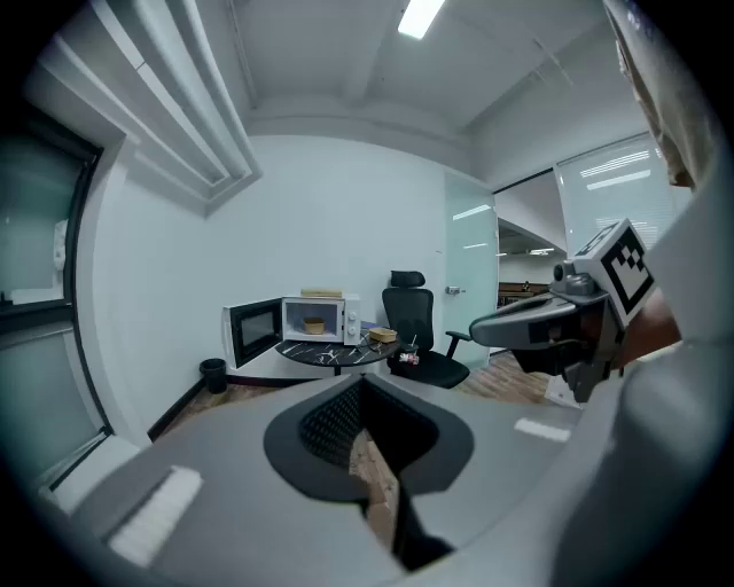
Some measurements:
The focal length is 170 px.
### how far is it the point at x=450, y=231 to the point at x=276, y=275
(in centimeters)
approximately 181.0 centimeters

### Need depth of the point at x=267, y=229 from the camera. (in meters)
approximately 1.286 meters

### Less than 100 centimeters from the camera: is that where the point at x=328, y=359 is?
yes

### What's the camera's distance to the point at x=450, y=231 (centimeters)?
approximately 176.3 centimeters

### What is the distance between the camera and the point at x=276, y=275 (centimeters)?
approximately 133.1 centimeters

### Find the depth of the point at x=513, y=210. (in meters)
approximately 2.294 meters

